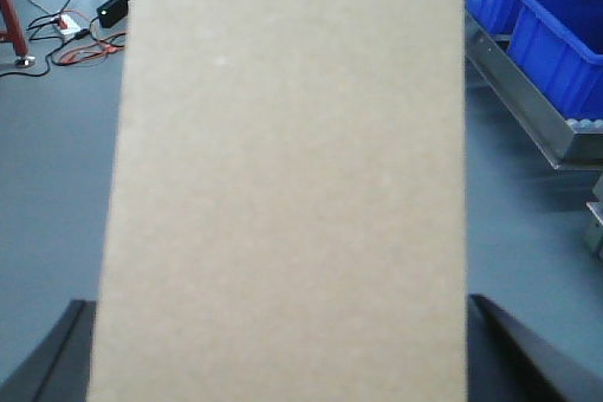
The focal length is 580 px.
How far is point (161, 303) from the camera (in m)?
0.078
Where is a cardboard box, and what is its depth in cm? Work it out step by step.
Pixel: (287, 185)
Endpoints: (111, 196), (464, 196)
Apparent size = 464 - 111 = 353 px
True size ≈ 4.8 cm
Distance from the camera = focal length × true size / apparent size = 580 × 4.8 / 353 = 7.9 cm
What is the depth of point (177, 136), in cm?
8.0
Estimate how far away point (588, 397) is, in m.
0.073
